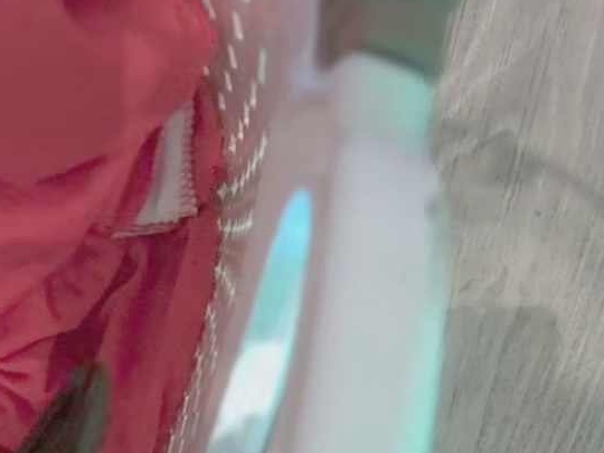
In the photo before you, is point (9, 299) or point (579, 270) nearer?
point (9, 299)

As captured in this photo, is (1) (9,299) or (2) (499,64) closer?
(1) (9,299)

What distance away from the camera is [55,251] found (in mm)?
128

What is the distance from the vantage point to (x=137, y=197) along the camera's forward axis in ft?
0.493

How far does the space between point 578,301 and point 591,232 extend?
0.081 ft

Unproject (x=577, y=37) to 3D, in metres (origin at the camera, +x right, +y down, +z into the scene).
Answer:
(0.090, -0.062, 0.208)

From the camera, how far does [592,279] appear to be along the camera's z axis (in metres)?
0.212

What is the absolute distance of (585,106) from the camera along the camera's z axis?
209 mm

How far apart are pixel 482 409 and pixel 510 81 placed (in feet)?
0.380

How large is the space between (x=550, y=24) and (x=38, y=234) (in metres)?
0.179

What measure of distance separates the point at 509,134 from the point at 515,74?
0.066ft

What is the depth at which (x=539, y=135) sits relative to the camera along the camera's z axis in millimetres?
208

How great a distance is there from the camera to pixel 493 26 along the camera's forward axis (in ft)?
0.671

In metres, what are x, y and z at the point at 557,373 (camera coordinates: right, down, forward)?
(0.091, 0.053, 0.212)

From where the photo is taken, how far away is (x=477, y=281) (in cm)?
20.8

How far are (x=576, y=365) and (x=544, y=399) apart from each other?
0.055 feet

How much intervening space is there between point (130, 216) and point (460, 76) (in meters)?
0.122

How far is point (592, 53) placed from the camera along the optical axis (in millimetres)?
208

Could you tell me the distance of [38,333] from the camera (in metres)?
0.146

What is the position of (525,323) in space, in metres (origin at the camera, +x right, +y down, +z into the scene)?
(0.078, 0.035, 0.210)
